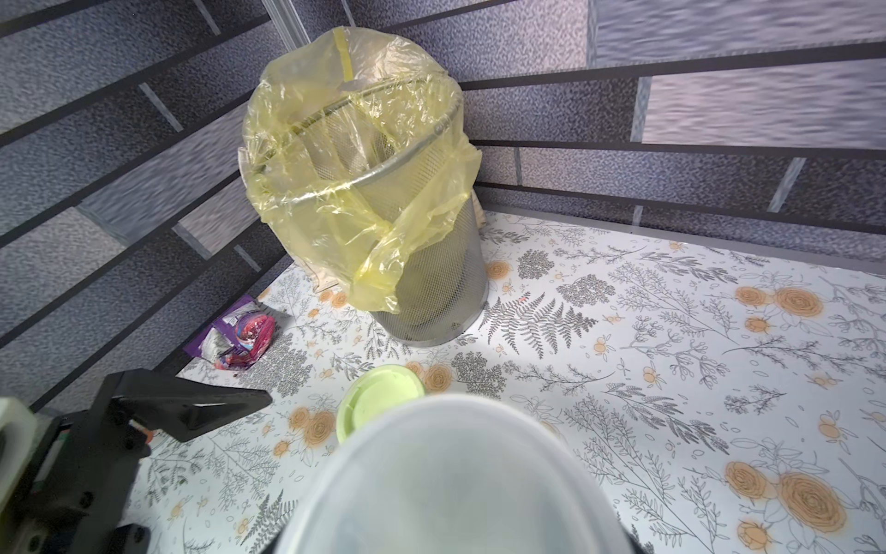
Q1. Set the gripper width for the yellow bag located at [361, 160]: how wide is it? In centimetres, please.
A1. About 25.1 centimetres across.

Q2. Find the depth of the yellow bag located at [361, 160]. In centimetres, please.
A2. Depth: 44.5 centimetres.

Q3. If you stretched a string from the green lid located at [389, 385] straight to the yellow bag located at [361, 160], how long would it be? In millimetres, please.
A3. It comes to 308 millimetres.

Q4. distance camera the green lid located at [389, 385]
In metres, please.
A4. Roughly 0.277 metres from the viewpoint.

